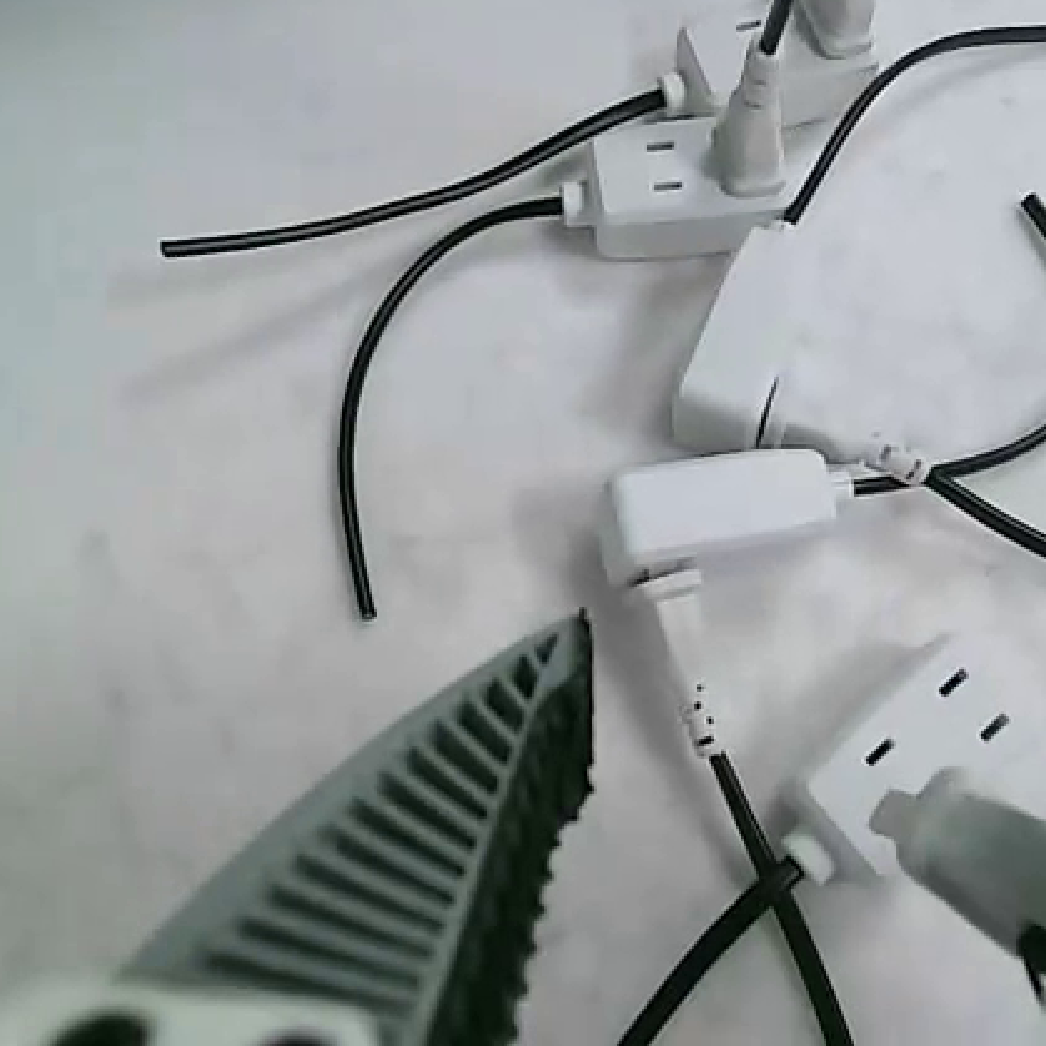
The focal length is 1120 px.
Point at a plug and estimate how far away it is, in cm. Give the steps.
Pixel: (942, 720)
Edge pixels: (804, 868), (988, 675)
Apparent size = √((988 - 804)² + (868 - 675)²) = 267 px
Actual size ≈ 5.4 cm
Depth = focal length · actual size / apparent size = 1120 · 5.4 / 267 = 22.7 cm
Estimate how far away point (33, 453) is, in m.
0.265
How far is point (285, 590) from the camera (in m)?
0.255
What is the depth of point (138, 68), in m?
0.306
